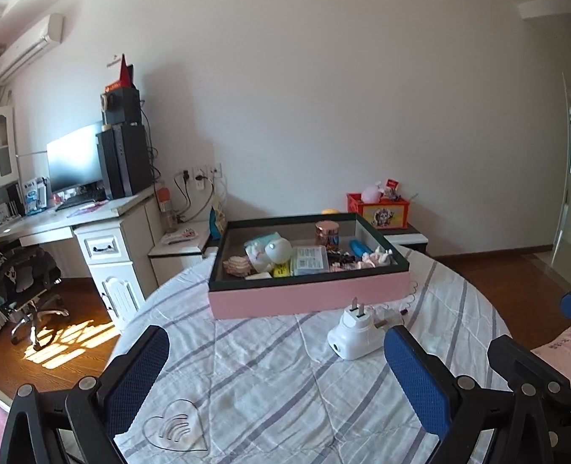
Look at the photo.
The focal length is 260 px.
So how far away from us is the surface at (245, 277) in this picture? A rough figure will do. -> 42 cm
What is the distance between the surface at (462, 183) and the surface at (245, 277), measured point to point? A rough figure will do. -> 183 cm
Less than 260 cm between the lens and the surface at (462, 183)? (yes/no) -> yes
